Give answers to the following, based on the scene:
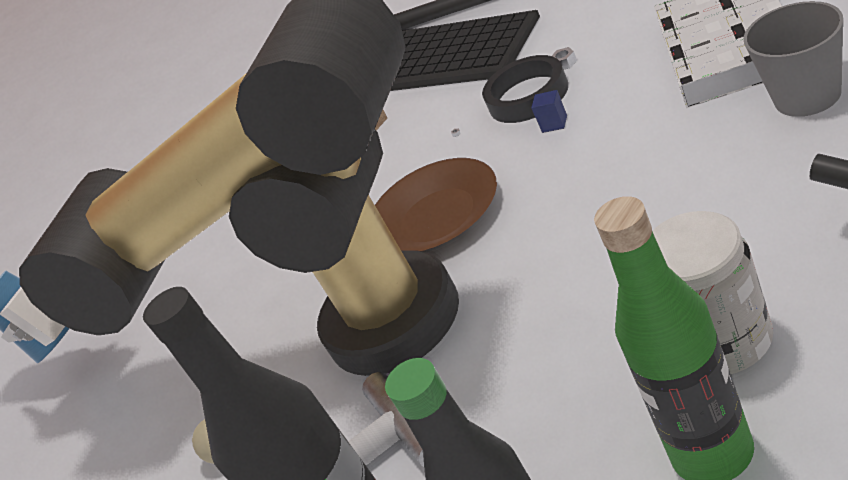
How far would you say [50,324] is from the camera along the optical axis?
982mm

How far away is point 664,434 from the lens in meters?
0.681

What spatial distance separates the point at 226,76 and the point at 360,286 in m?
0.798

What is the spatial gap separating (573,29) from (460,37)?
0.154 meters

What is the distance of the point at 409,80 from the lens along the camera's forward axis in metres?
1.292

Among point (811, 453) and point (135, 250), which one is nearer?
point (811, 453)

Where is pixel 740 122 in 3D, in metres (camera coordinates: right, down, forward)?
(0.308, -0.114, 0.977)

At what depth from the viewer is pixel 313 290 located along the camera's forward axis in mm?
1061

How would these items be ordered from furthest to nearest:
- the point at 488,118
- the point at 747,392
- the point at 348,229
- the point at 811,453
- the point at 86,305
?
the point at 488,118
the point at 86,305
the point at 348,229
the point at 747,392
the point at 811,453

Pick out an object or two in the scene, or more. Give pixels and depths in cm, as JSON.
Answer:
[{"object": "cup", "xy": [805, 70], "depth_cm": 90.2}]

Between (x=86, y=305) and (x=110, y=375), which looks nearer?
(x=86, y=305)

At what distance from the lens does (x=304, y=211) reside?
80.8 centimetres

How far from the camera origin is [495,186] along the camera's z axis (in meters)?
1.029

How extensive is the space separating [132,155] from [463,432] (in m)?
1.067

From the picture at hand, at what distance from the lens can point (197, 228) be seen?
0.852m

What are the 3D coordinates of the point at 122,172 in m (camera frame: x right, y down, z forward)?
(-0.275, -0.062, 0.918)

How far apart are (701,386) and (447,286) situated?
0.331m

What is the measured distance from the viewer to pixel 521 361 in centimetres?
86.0
